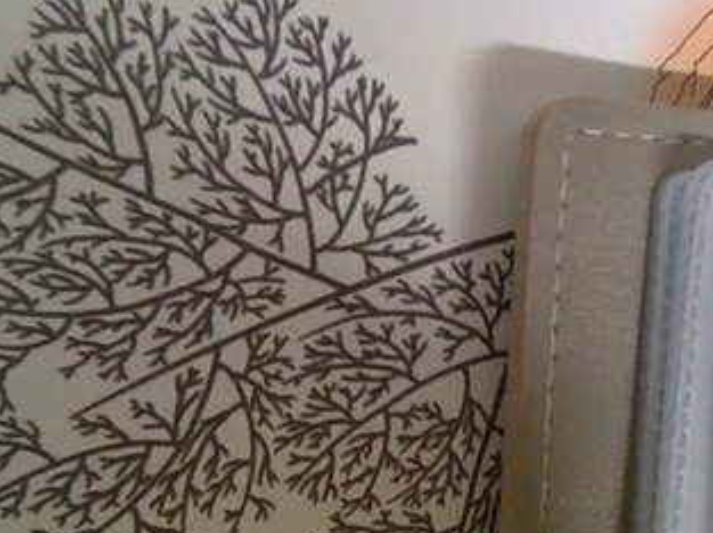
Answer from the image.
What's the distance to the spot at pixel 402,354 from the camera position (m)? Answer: 0.088 m
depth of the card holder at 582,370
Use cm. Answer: 9.0 cm
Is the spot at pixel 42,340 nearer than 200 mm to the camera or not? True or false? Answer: true
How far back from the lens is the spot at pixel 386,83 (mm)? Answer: 87 mm
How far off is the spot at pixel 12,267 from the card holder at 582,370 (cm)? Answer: 5.4 cm
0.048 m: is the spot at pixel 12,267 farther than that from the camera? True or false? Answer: true
